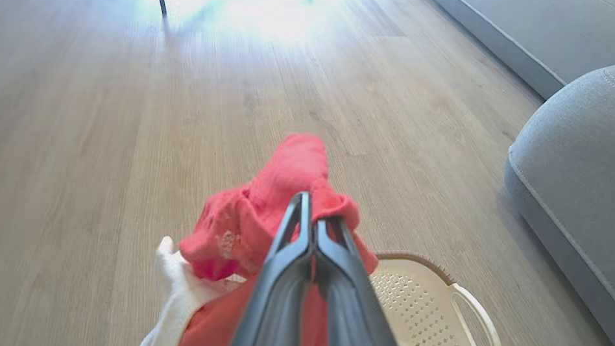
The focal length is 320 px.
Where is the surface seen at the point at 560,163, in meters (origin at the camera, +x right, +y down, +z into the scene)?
(0.434, -0.016, 0.516)

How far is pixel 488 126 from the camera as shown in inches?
35.08

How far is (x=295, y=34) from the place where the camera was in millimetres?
1123

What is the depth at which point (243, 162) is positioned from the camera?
71.9cm

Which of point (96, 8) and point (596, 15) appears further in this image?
point (96, 8)

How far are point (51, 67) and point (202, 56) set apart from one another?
39.7 centimetres

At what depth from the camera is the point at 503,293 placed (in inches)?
22.41

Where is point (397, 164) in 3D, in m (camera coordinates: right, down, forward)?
(0.218, -0.021, 0.758)

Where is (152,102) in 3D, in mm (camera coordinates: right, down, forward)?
(-396, -181, 817)

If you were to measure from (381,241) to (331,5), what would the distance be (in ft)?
3.626

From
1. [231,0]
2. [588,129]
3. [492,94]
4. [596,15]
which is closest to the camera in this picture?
[588,129]

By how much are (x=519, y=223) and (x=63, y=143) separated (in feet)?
3.331

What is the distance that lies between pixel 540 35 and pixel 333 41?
66.6 cm

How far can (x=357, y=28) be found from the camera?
1205 mm

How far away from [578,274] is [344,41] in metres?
0.953

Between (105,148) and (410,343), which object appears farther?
(105,148)

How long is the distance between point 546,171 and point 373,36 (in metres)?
0.838

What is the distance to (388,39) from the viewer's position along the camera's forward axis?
117.6cm

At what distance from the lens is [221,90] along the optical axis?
87.4cm

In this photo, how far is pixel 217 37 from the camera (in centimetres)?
104.6

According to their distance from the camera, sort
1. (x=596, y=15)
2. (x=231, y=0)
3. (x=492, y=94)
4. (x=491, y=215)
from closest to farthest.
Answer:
(x=491, y=215), (x=596, y=15), (x=492, y=94), (x=231, y=0)

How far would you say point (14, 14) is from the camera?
1017 millimetres

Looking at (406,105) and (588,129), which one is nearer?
(588,129)
